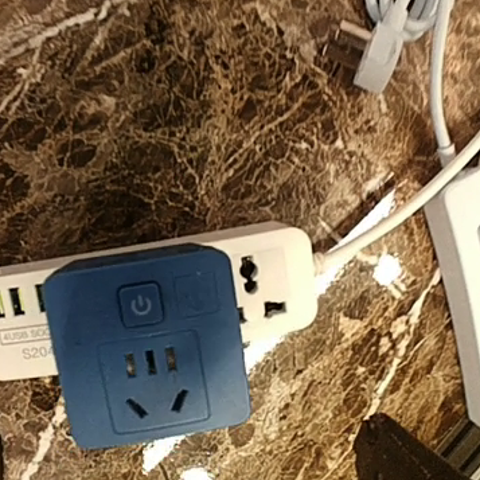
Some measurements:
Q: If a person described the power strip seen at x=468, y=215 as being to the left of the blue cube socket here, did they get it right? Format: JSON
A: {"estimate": "no"}
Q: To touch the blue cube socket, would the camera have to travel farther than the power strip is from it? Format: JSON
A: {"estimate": "no"}
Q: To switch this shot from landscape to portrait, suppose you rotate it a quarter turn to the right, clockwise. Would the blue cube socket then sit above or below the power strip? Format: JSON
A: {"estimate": "above"}
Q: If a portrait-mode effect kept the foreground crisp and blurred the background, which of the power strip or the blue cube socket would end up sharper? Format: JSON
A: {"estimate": "the blue cube socket"}
